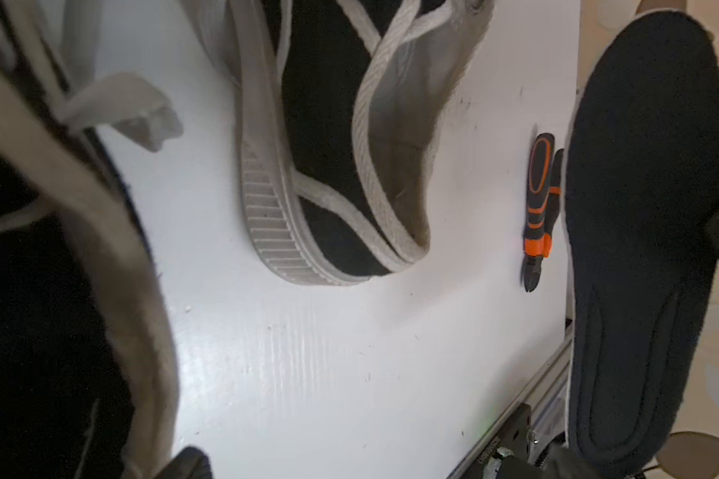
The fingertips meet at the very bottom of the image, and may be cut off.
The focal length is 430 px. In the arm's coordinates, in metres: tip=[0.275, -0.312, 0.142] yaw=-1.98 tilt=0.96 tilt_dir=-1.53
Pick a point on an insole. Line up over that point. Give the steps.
Insole: at (646, 240)
Spot straight below the gripper: (133, 343)
Gap right in the picture ≈ 0.190 m
Gap up in the picture ≈ 0.029 m
Picture right, in the arm's axes = (cos(yaw), sin(yaw)) = (cos(-1.98), sin(-1.98)) = (-0.398, -0.917)
Picture up, in the arm's axes = (-sin(yaw), cos(yaw)) = (0.917, -0.398)
Move = gap right × picture right + gap up × picture up = 0.190 × (-0.398, -0.917) + 0.029 × (0.917, -0.398) = (-0.049, -0.186) m
Goal = tip + move = (0.275, -0.312) + (-0.049, -0.186) = (0.226, -0.498) m
Distance to move = √((-0.049)² + (-0.186)²) = 0.192 m
Already lined up (within 0.02 m)? 0.192 ≥ 0.02, so no
